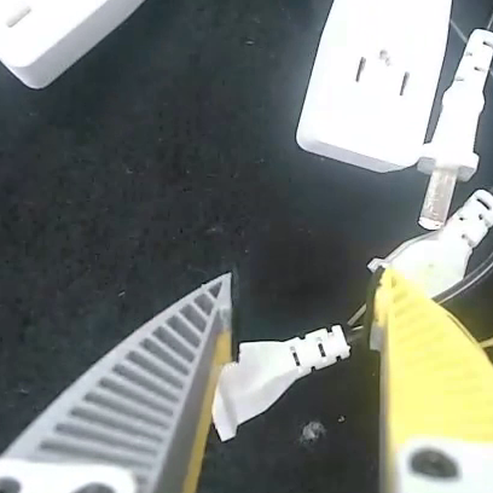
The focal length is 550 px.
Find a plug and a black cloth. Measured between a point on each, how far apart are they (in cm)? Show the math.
Plug: pixel (371, 93), depth ≈ 13.9 cm
Black cloth: pixel (83, 199), depth ≈ 14.8 cm
Gap across the image ≈ 8.1 cm
Depth gap = 14.8 − 13.9 = 0.9 cm
Straight-line distance = √(gap across the image² + depth gap²) = √(8.1² + 0.9²) = 8.1 cm
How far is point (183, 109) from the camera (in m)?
0.151
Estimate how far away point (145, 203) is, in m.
0.150
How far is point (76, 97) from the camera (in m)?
0.149
